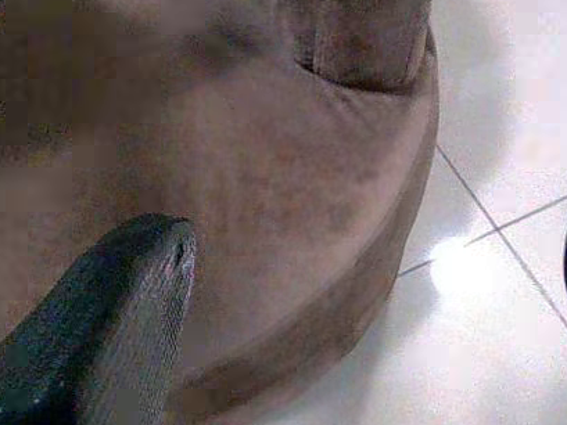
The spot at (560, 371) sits 0.718 metres from the camera.
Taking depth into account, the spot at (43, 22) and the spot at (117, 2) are 0.070 metres apart.
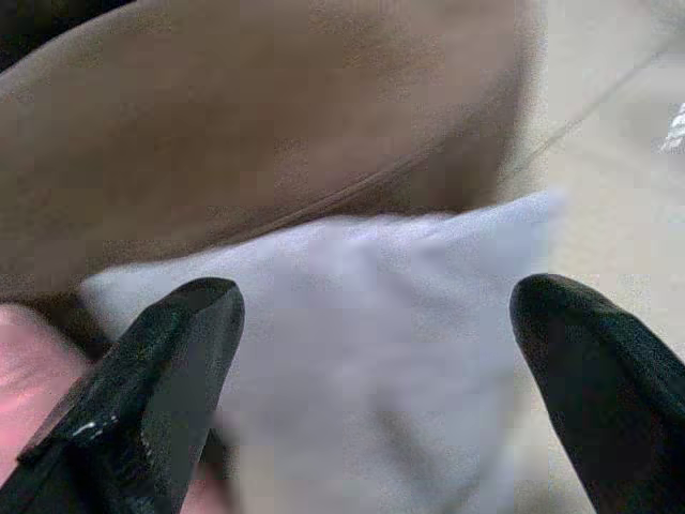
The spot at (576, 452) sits 0.078 metres from the camera.
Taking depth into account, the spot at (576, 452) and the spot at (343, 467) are 0.224 metres apart.
